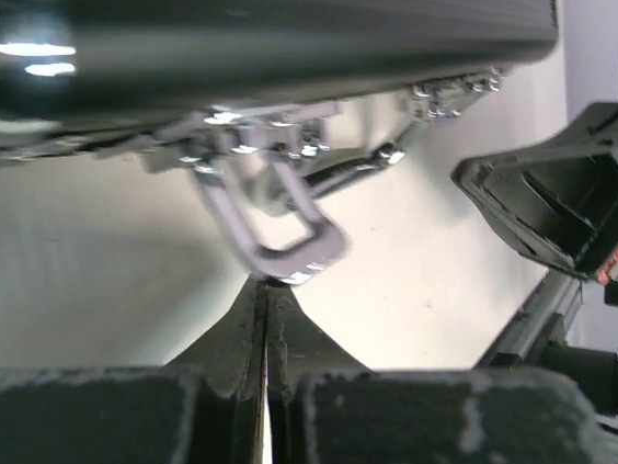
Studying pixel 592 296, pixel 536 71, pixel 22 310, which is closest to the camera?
pixel 22 310

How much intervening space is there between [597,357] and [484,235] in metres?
0.202

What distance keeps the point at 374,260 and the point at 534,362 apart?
309 mm

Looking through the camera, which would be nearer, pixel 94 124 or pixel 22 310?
pixel 94 124

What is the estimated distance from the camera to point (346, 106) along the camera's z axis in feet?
0.697

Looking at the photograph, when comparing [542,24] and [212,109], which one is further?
[542,24]

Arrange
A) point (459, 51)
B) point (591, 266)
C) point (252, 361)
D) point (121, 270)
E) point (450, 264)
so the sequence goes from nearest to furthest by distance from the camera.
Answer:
point (252, 361) < point (121, 270) < point (459, 51) < point (591, 266) < point (450, 264)

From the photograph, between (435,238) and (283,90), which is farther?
(435,238)

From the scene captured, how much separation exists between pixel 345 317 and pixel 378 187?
6.9 cm

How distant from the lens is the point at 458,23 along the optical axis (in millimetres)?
140

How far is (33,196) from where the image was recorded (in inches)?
4.08

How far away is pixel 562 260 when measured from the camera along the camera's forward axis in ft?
0.853

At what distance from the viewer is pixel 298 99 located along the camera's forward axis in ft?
0.312

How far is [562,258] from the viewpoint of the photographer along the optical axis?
0.850 feet

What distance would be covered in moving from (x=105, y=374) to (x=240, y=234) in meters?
0.063

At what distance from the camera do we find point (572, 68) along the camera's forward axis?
70.9 centimetres

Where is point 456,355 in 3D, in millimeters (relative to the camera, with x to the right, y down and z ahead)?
(100, 85, 332)

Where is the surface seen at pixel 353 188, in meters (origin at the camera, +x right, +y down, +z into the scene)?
(0.020, -0.020, 0.220)

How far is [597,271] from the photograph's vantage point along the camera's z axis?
250mm

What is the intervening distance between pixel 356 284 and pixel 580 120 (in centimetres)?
17.3

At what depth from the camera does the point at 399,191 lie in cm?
25.8

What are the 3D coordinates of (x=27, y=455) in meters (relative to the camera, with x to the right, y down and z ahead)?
(-0.018, 0.015, 0.029)
